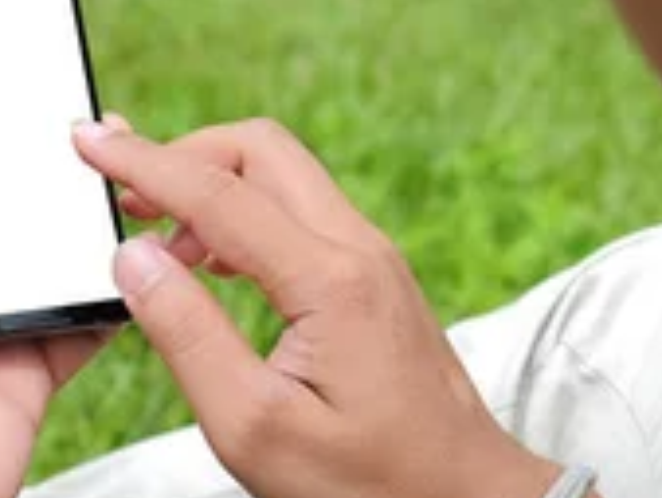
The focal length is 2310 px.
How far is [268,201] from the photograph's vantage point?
101cm

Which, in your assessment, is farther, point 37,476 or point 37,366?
point 37,476

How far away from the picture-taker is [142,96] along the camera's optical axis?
2.70 m

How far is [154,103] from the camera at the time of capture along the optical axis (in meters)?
2.67

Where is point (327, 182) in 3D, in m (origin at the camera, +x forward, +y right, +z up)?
(1.05, 0.00, 0.03)

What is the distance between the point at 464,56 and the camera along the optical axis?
10.1 feet

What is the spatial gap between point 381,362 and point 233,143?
0.16 meters

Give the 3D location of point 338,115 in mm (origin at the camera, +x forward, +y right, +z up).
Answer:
(2635, 9, 152)

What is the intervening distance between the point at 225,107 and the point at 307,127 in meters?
0.11

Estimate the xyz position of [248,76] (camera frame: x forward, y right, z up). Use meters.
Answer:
(2.80, -0.10, 0.21)

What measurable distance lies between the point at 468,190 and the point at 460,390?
145 centimetres

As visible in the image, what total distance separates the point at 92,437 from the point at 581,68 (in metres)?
1.45

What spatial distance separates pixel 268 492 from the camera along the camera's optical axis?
0.96 meters

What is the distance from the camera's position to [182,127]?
2.57 m

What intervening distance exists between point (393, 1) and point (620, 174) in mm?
917

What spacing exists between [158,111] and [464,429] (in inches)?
66.8

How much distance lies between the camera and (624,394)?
1.10 metres

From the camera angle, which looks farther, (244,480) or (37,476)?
(37,476)

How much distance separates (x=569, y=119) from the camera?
2842 millimetres

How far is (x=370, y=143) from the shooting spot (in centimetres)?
255
